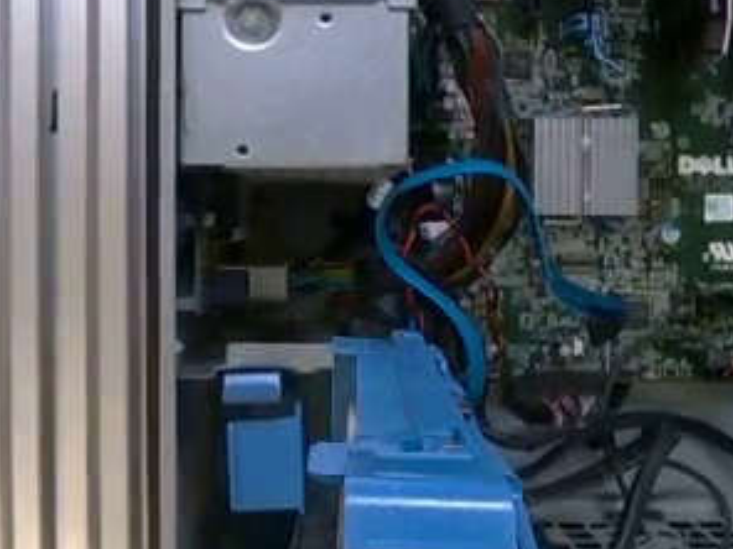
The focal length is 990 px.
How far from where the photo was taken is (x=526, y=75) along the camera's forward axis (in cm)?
41.5

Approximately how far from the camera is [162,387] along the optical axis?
26.6 centimetres

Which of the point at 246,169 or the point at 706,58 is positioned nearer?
the point at 246,169

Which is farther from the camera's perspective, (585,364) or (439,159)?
(585,364)

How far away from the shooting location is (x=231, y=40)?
26.7 centimetres

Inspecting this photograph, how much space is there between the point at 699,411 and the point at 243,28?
0.927 ft

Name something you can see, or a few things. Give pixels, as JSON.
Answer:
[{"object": "looped blue cable", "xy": [464, 327]}]

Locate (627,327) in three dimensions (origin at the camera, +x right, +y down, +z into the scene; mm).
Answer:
(112, 23, 426)

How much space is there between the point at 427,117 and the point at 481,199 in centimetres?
4.5

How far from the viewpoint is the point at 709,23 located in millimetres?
353

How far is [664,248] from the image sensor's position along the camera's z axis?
0.425 meters

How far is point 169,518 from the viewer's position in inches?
10.42

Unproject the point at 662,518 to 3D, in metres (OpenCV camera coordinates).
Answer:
(0.129, 0.107, 0.437)

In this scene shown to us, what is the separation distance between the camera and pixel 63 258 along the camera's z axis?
0.423 m

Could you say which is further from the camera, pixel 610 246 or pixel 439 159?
pixel 610 246

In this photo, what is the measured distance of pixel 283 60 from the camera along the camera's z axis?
268 mm

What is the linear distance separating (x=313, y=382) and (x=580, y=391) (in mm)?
176

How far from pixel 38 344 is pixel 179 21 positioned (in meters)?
0.206
